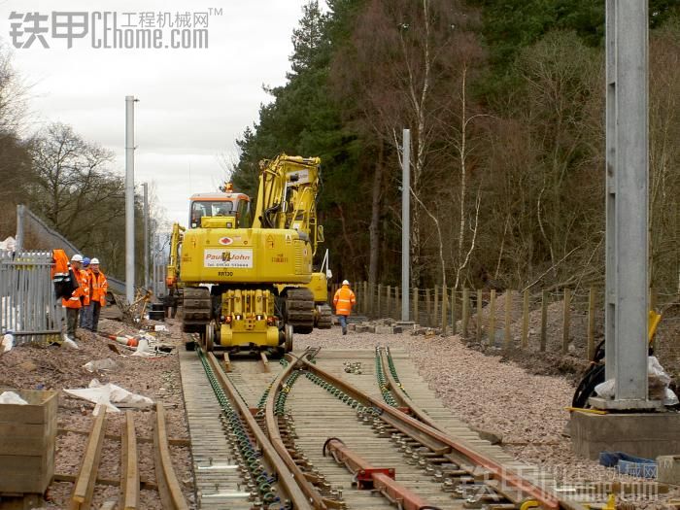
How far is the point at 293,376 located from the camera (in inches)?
773

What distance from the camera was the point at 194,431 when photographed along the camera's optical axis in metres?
12.9

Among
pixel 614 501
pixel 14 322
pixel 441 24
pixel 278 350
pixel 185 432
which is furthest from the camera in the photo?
pixel 441 24

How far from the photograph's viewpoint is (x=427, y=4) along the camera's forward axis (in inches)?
1735

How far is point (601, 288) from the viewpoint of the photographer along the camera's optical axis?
31641 mm

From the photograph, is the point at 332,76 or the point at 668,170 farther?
the point at 332,76

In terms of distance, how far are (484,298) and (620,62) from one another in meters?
30.4

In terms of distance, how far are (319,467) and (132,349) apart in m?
15.1

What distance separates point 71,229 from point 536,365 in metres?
49.6

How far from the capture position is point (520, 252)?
4331cm

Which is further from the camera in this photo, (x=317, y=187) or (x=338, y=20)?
(x=338, y=20)

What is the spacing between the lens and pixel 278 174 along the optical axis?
100 ft

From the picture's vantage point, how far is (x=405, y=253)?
117ft

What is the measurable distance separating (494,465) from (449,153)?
126 feet

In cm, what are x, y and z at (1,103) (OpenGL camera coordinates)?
(-1367, 612, -4538)

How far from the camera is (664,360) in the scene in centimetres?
1873

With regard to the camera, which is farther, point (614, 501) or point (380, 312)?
point (380, 312)

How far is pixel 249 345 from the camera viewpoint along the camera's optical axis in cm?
2358

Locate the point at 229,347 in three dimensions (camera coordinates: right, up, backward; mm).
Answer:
(-2344, -1962, -23891)

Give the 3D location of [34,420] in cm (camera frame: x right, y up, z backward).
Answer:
(-242, -131, -889)

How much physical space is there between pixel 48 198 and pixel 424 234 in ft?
94.0

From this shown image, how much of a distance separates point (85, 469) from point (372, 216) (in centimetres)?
4640

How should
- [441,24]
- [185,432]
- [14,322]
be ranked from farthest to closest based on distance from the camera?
[441,24], [14,322], [185,432]
